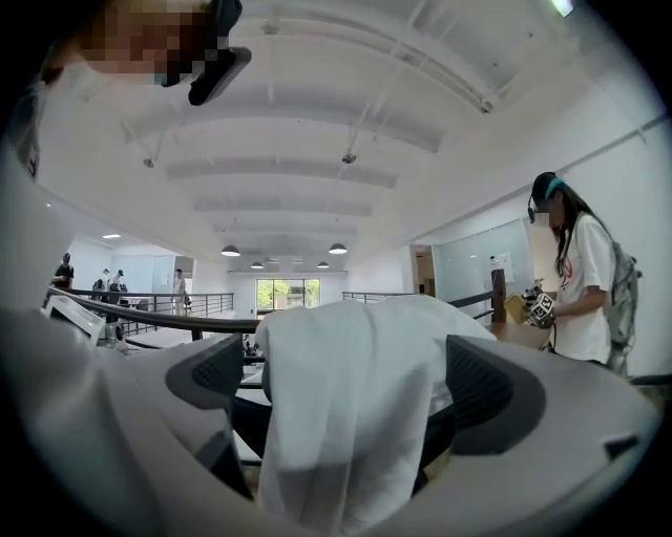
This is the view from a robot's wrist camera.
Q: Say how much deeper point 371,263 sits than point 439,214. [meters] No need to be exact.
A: From the camera, point 371,263 is more distant than point 439,214 by 3.3m.
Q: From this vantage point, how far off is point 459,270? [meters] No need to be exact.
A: Relative to the camera, point 459,270 sits at a depth of 4.1m.
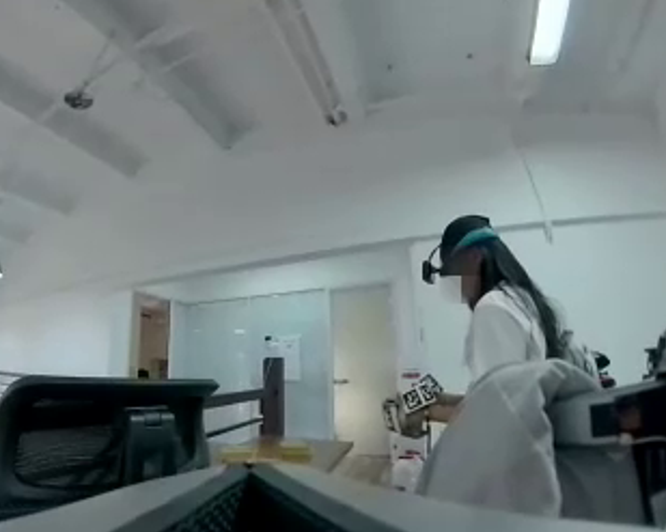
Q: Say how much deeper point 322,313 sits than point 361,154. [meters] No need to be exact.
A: From the camera, point 322,313 is more distant than point 361,154 by 1.8m.
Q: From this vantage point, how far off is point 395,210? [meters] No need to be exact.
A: Relative to the camera, point 395,210 sits at a depth of 2.8m.
